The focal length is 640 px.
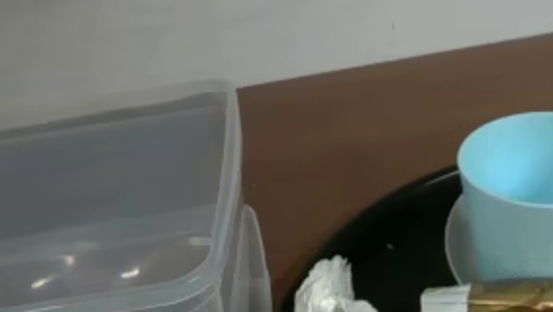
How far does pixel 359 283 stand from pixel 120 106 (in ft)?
0.590

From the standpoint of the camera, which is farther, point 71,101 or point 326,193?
point 71,101

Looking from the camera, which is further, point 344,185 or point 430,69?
point 430,69

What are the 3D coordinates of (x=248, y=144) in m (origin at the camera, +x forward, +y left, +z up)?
(0.530, 0.023, 0.010)

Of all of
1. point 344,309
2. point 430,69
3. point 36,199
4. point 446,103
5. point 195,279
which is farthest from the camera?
point 430,69

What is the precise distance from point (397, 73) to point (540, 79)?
0.422ft

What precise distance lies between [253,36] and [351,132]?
15.8cm

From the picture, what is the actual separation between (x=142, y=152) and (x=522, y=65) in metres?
0.359

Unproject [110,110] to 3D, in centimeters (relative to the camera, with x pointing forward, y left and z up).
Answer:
(39.6, 10.2, 2.8)

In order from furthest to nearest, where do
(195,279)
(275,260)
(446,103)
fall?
(446,103) → (275,260) → (195,279)

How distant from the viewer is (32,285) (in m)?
0.407

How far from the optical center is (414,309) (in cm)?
33.3

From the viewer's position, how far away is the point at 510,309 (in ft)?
0.865

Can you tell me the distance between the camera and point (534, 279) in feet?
0.888

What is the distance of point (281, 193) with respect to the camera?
45.8 cm

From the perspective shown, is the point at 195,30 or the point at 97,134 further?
the point at 195,30

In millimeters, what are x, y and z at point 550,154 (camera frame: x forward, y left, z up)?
(293, -128, 1)

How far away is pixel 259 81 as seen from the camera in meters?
0.637

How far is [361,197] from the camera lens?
1.427ft

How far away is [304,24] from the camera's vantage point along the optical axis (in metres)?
0.612

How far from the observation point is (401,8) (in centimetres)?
60.9

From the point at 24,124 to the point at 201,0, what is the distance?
9.49 inches

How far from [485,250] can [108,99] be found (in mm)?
449
